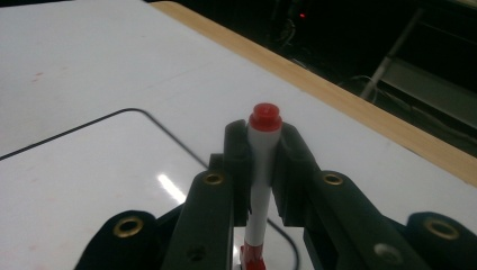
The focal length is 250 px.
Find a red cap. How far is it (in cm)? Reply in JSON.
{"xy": [266, 119], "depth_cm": 8.6}
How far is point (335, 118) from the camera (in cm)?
29.5
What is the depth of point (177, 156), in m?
0.209
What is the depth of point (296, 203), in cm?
7.9
